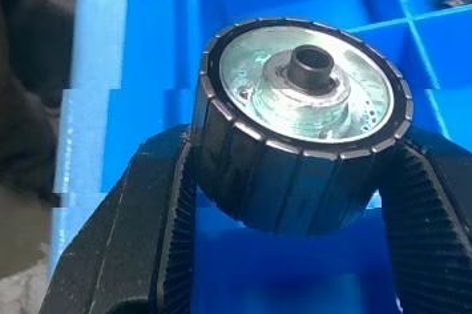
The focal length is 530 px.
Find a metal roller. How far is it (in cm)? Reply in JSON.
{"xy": [305, 112], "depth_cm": 8.2}
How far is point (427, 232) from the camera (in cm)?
7.5
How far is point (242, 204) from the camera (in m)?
0.087
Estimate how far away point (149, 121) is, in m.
0.115
